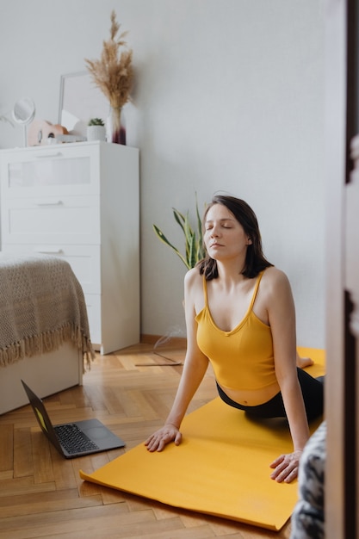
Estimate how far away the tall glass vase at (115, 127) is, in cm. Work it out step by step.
Opposite edges: (112, 108), (112, 142)
Actual span ≈ 21.8 cm
Span in pixels = 142 − 108 = 34 px
Focal length ≈ 590 px
Depth = focal length × actual span ÷ span in pixels = 590 × 21.8 ÷ 34 = 378.3 cm
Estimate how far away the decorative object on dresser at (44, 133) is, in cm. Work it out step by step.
Opposite edges: (27, 138), (67, 131)
Actual span ≈ 28.2 cm
Span in pixels = √((67 − 27)² + (138 − 131)²) = 41 px
Depth = focal length × actual span ÷ span in pixels = 590 × 28.2 ÷ 41 = 405.8 cm
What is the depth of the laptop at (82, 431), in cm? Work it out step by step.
Opposite edges: (24, 390), (124, 443)
Actual span ≈ 40.5 cm
Span in pixels = √((124 − 24)² + (443 − 390)²) = 113 px
Depth = focal length × actual span ÷ span in pixels = 590 × 40.5 ÷ 113 = 211.5 cm
